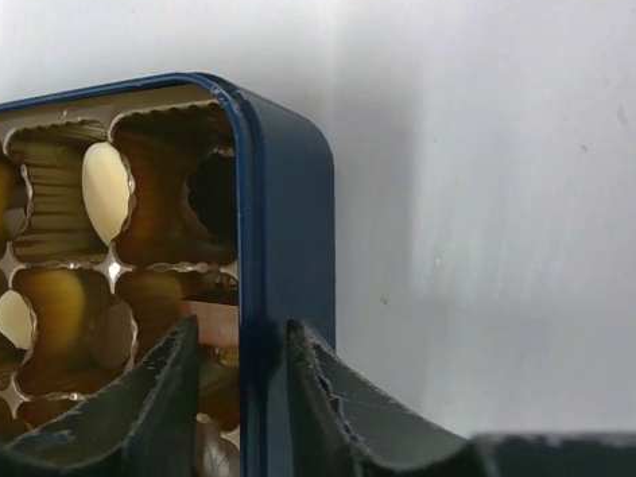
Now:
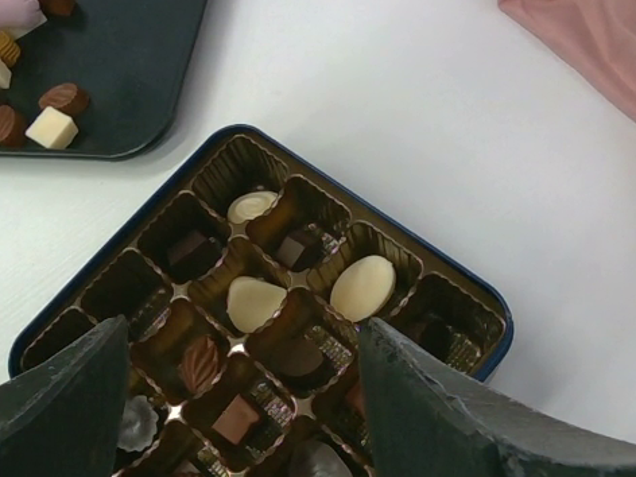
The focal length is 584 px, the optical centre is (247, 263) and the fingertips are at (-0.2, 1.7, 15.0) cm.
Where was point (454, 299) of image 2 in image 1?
[179, 122]
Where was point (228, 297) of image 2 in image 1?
[0, 330]
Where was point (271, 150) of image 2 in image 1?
out of view
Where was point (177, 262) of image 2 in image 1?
out of view
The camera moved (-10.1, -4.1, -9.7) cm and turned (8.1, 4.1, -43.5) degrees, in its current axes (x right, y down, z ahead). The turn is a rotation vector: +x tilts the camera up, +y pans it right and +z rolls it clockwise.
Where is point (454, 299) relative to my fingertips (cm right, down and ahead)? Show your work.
In image 1: (179, 122)
Lens distortion: small
Corrected for the turn = (179, 122) rotated by (-8.1, -4.1, 43.5) degrees = (227, 177)
Disparity in x = 227 − 454 = -227 px
Pixels from centre = 227 − 247 = -20 px
Depth = (focal length × move right − pixels from centre × move ahead) / disparity = (584 × (-10.1) − (-20) × (-9.7)) / (-227) = (-5898.4 − 194) / (-227) = -6092.4 / (-227) = 26.8 cm
Right of the camera = (x − centre x) × depth / focal length = (454 − 247) × 26.8 / 584 = 9.5 cm
Down from the camera = (y − centre y) × depth / focal length = (299 − 263) × 26.8 / 584 = 1.7 cm
Offset = (right, down, depth) − fingertips = (9.5, 1.7, 26.8) − (-0.2, 1.7, 15.0) = (9.7, 0.0, 11.8) cm
Is that point where the fingertips would close? no
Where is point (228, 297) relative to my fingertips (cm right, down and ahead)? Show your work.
In image 1: (0, 330)
Lens distortion: small
Corrected for the turn = (0, 330) rotated by (-8.1, -4.1, 43.5) degrees = (-56, 198)
Disparity in x = -56 − 228 = -284 px
Pixels from centre = -56 − 247 = -303 px
Depth = (focal length × move right − pixels from centre × move ahead) / disparity = (584 × (-10.1) − (-303) × (-9.7)) / (-284) = (-5898.4 − 2939.1) / (-284) = -8837.5 / (-284) = 31.1 cm
Right of the camera = (x − centre x) × depth / focal length = (228 − 247) × 31.1 / 584 = -1.0 cm
Down from the camera = (y − centre y) × depth / focal length = (297 − 263) × 31.1 / 584 = 1.8 cm
Offset = (right, down, depth) − fingertips = (-1.0, 1.8, 31.1) − (-0.2, 1.7, 15.0) = (-0.8, 0.1, 16.1) cm
Is that point where the fingertips would close? no
